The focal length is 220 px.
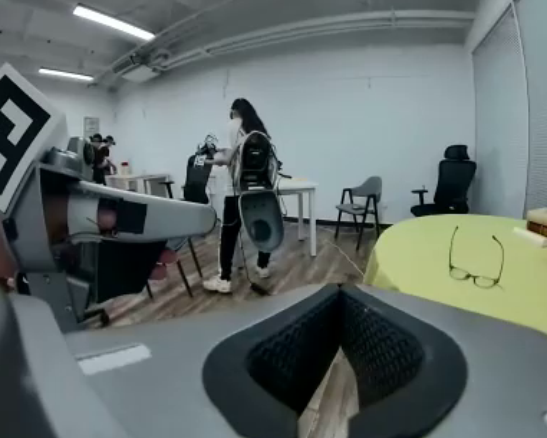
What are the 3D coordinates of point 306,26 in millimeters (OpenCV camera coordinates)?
(254, -2335, 2011)

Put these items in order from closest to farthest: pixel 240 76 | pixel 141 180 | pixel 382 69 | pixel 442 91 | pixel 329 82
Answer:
1. pixel 442 91
2. pixel 382 69
3. pixel 329 82
4. pixel 240 76
5. pixel 141 180

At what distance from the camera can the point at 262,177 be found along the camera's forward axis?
147.5 cm

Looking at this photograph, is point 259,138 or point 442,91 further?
point 442,91

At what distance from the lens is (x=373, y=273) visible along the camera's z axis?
0.627 m

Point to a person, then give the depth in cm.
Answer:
(230, 230), 170.8 cm

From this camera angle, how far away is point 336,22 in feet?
6.005

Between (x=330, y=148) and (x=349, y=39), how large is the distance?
165.1 centimetres

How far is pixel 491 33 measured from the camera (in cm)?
85.2

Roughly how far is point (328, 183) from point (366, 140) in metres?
0.824

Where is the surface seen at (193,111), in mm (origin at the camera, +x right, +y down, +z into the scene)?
(-1610, -1928, 3845)

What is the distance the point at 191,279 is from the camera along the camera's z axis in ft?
6.743

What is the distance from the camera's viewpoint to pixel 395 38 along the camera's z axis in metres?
1.929

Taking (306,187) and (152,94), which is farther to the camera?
(152,94)

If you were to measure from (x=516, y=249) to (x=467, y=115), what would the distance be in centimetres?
240.4

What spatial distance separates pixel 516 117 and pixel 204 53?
4130 millimetres

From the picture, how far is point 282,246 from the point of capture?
8.627ft

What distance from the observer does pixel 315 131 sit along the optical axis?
2.862 m

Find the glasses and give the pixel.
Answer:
(484,279)
